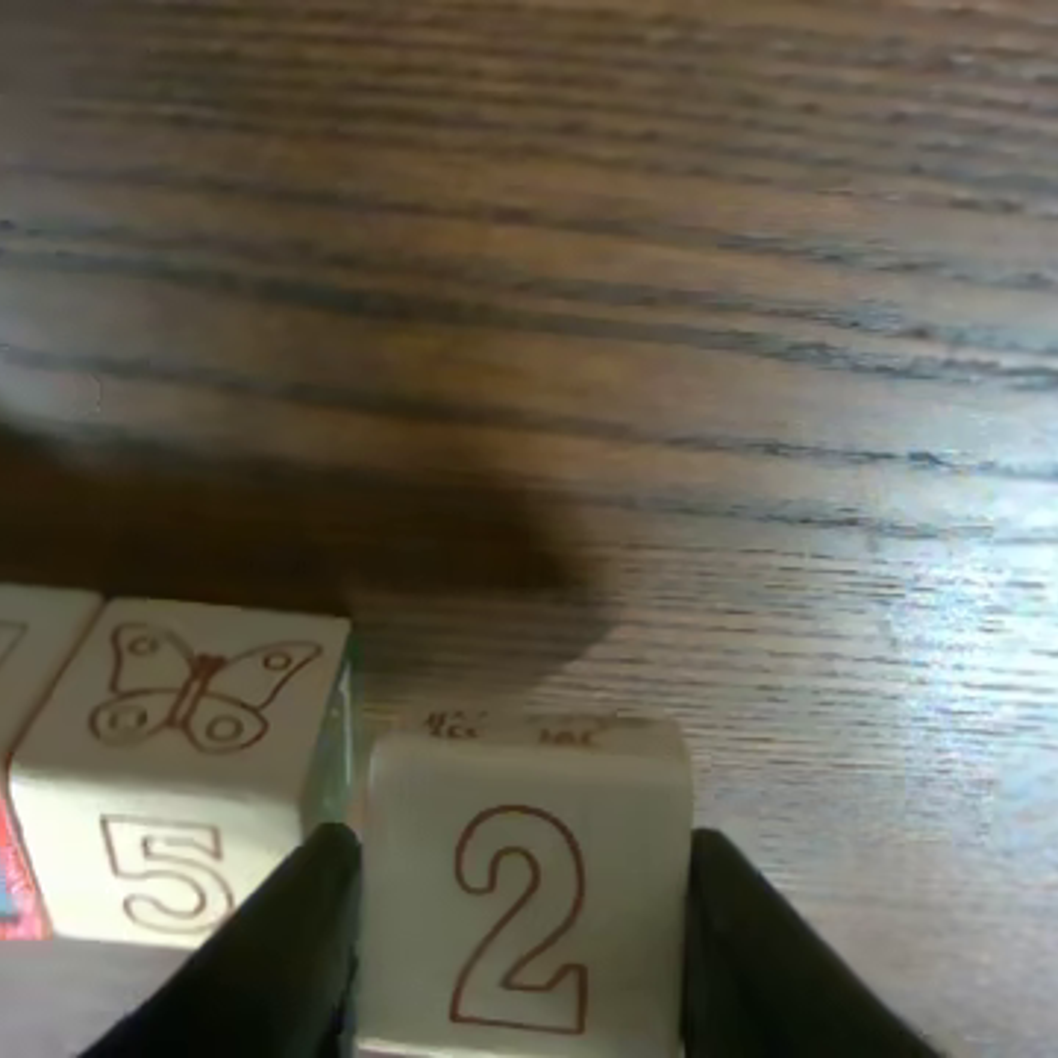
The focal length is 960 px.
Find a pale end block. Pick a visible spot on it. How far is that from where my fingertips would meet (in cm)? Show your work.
Where the fingertips would meet: pixel (512, 875), depth ≈ 9.5 cm
Pale end block: pixel (174, 780), depth ≈ 9.4 cm
Forward = object depth − fingertip depth = 9.4 − 9.5 = -0.1 cm
Right of the fingertips ≈ -3.3 cm
Down from the fingertips ≈ -1.0 cm
Total distance = √(forward² + right² + down²) = √((-0.1)² + (-3.3)² + (-1.0)²) = 3.4 cm
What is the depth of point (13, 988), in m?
0.175
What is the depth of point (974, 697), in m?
0.126
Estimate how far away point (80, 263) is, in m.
0.099
